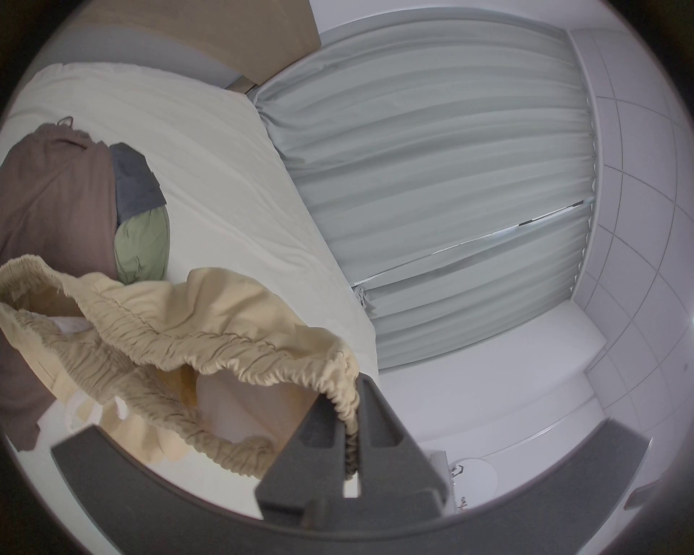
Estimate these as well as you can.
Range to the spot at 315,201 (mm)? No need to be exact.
1096
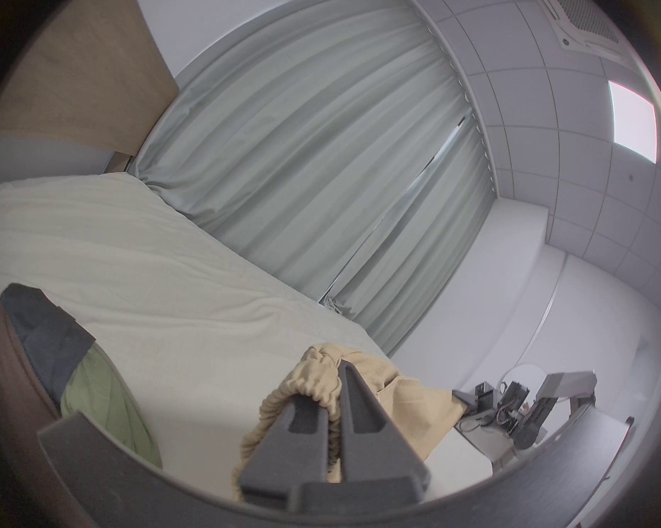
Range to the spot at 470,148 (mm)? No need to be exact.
1456
